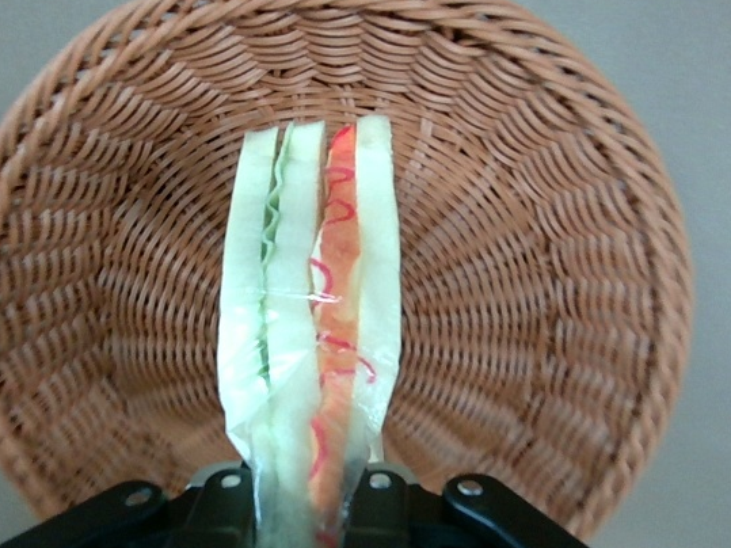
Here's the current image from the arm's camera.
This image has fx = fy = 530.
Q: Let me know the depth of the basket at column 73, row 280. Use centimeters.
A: 23.0 centimeters.
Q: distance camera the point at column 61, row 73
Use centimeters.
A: 17.6 centimeters.
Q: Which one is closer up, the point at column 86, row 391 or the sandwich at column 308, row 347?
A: The sandwich at column 308, row 347.
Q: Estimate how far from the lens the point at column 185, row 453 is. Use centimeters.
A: 26.4 centimeters.
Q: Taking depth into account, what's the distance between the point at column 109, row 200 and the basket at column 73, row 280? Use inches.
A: 1.6 inches.
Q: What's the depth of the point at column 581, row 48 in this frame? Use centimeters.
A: 23.4 centimeters.
